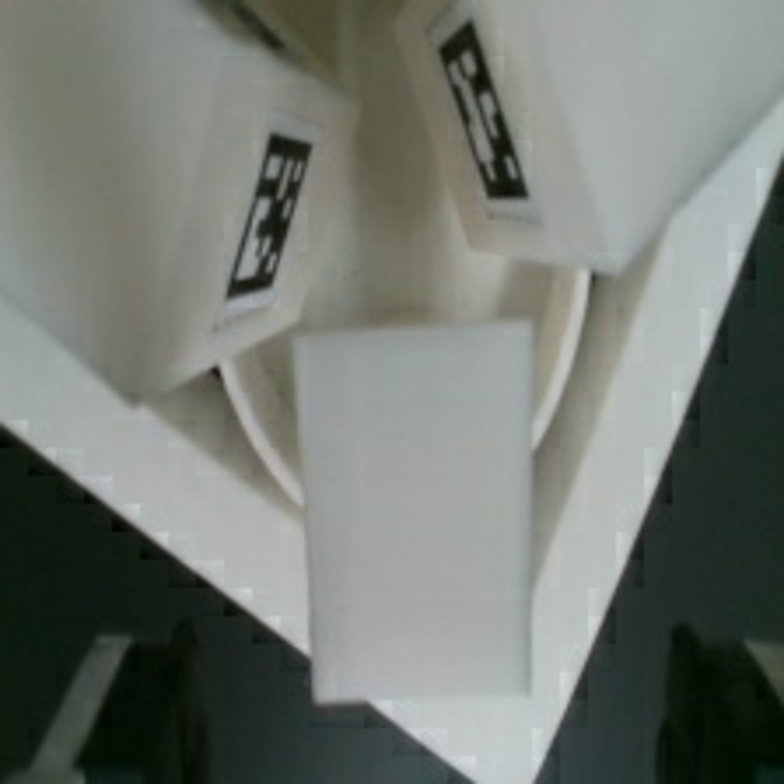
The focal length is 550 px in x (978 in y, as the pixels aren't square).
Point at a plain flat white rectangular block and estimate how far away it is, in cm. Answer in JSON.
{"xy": [428, 509], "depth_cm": 8.3}
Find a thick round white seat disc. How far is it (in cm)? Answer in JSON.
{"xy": [253, 414], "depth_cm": 14.4}
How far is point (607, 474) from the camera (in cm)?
15.0
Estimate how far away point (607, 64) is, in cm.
7.4
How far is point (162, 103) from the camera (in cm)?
7.6
